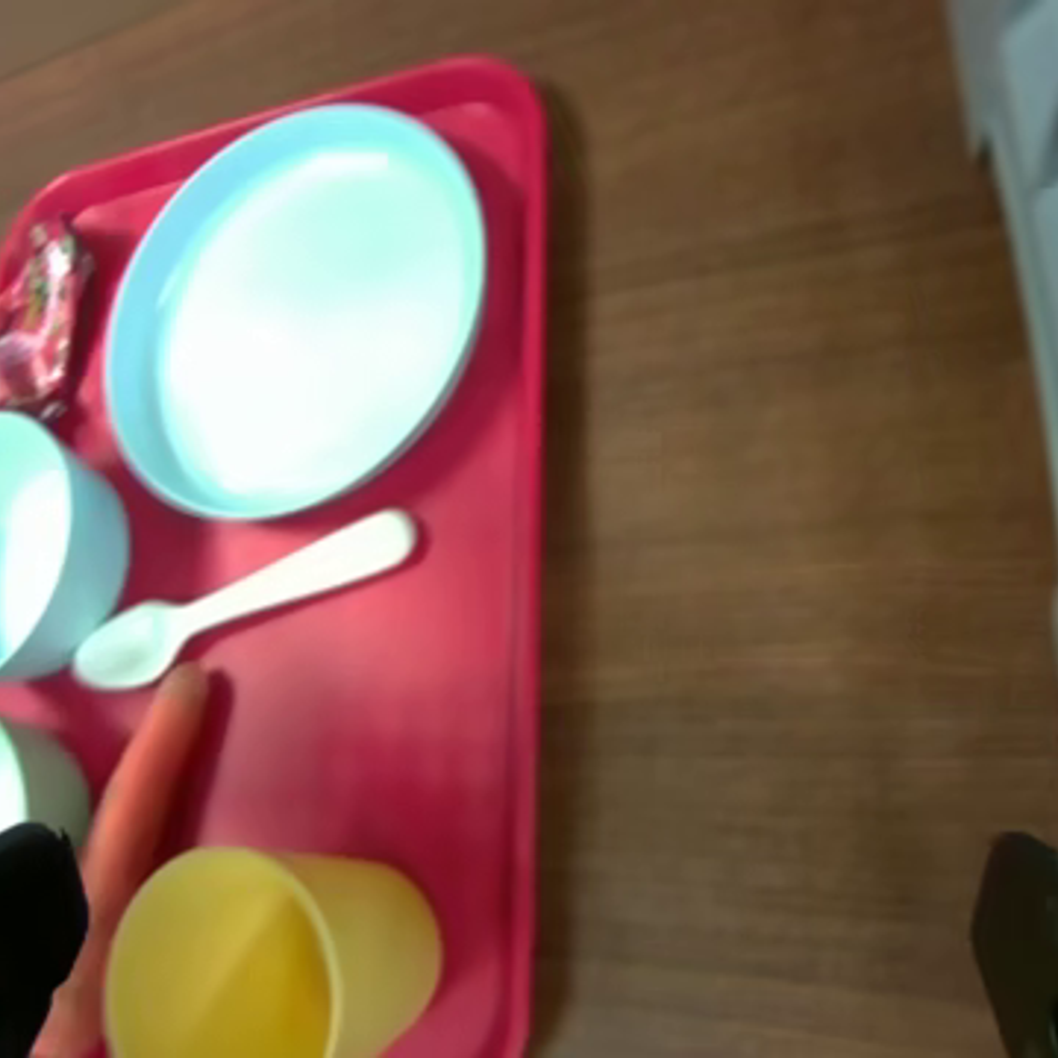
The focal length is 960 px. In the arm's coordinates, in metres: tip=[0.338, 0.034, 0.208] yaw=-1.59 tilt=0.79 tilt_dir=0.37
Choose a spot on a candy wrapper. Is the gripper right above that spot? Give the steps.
Candy wrapper: pixel (30, 380)
Where the gripper would land: (776, 833)
Error right in the picture ≈ -0.329 m
Error up in the picture ≈ 0.202 m
Picture right, in the arm's axes = (cos(yaw), sin(yaw)) = (cos(-1.59), sin(-1.59)) = (-0.019, -1.000)
Picture up, in the arm's axes = (-sin(yaw), cos(yaw)) = (1.000, -0.019)
Move = error right * picture right + error up * picture up = -0.329 * (-0.019, -1.000) + 0.202 * (1.000, -0.019) = (0.208, 0.325) m
New position = tip + move = (0.338, 0.034) + (0.208, 0.325) = (0.546, 0.359) m
Length of the move = sqrt(0.208^2 + 0.325^2) = 0.386 m
Lined up (within 0.02 m)? 0.386 >= 0.02, so no
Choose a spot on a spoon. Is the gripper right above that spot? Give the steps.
Spoon: pixel (127, 650)
Where the gripper would land: (776, 833)
Error right in the picture ≈ -0.252 m
Error up in the picture ≈ 0.069 m
Picture right, in the arm's axes = (cos(yaw), sin(yaw)) = (cos(-1.59), sin(-1.59)) = (-0.019, -1.000)
Picture up, in the arm's axes = (-sin(yaw), cos(yaw)) = (1.000, -0.019)
Move = error right * picture right + error up * picture up = -0.252 * (-0.019, -1.000) + 0.069 * (1.000, -0.019) = (0.074, 0.251) m
New position = tip + move = (0.338, 0.034) + (0.074, 0.251) = (0.412, 0.285) m
Length of the move = sqrt(0.074^2 + 0.251^2) = 0.262 m
Lined up (within 0.02 m)? 0.262 >= 0.02, so no
